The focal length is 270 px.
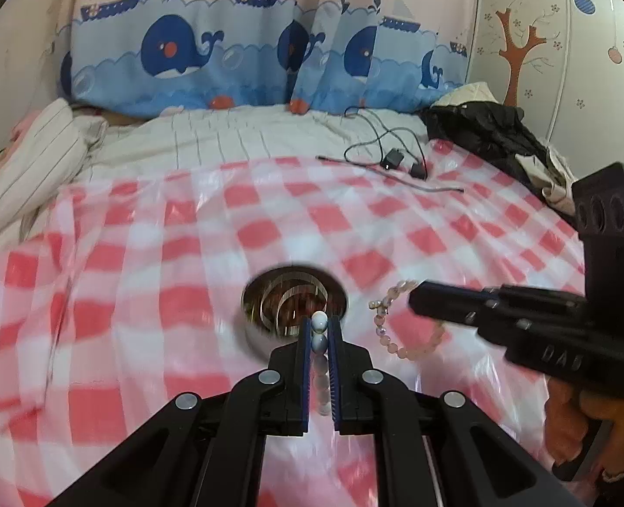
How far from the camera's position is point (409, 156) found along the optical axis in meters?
0.722

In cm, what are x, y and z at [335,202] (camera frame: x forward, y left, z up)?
(43.9, -3.8, 8.5)

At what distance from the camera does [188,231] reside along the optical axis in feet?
1.203

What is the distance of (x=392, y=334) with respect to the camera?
24.9cm

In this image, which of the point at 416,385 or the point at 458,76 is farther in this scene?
the point at 458,76

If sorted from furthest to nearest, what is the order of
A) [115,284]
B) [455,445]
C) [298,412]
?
[115,284] → [298,412] → [455,445]

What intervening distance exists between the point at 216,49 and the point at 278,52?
217 millimetres

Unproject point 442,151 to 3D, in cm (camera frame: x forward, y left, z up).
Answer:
(69.7, -38.9, 30.7)

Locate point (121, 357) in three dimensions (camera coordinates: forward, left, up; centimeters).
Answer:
(17.7, 16.6, -8.9)

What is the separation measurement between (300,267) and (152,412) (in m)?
0.197

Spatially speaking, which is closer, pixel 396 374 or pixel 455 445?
pixel 455 445

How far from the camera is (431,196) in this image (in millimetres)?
508

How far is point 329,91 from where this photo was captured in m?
0.782

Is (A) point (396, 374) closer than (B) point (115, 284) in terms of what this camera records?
Yes

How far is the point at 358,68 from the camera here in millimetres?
754

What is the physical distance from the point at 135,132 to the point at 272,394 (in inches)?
32.01

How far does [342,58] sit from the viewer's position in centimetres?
73.5

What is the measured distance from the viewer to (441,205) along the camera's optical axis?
0.473 meters

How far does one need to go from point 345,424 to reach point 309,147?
2.165 feet

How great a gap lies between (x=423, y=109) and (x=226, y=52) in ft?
2.605

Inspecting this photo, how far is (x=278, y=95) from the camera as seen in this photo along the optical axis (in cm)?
85.4

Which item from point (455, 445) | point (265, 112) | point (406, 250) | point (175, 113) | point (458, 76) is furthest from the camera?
point (458, 76)

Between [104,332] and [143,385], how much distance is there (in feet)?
0.261
